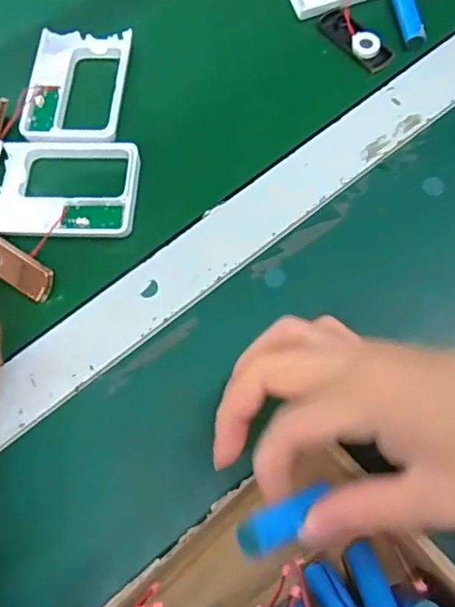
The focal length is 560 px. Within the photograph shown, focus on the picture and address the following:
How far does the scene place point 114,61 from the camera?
410 millimetres

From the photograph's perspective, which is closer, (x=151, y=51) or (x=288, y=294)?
(x=288, y=294)

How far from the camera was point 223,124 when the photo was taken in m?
0.435

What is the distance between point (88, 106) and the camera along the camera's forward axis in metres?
0.409

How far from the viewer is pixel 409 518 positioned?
0.214 m

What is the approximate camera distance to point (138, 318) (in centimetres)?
34.5

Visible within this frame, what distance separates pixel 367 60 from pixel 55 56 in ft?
0.747

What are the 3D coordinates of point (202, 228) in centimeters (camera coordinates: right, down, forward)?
(-1.6, -4.9, 36.3)

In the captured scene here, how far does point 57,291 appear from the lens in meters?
0.376

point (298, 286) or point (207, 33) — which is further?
point (207, 33)

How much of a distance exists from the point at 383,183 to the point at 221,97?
14.8 centimetres

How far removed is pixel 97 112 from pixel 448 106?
24.4cm

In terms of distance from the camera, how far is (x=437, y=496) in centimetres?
20.7

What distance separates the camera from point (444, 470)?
0.206 m

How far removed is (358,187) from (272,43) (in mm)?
139

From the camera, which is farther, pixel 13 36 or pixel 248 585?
pixel 13 36

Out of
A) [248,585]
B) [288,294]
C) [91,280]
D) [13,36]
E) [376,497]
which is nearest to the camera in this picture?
[376,497]

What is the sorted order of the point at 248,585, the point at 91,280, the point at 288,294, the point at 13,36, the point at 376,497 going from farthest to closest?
the point at 13,36 → the point at 91,280 → the point at 288,294 → the point at 248,585 → the point at 376,497

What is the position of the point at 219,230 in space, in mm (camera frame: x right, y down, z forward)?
(-5, -47, 361)

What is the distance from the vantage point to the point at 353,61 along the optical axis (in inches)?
15.93

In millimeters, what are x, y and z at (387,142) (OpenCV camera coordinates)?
(106, -107, 374)

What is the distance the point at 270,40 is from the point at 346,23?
0.056 metres

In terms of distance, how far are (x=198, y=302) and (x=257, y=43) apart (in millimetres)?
214
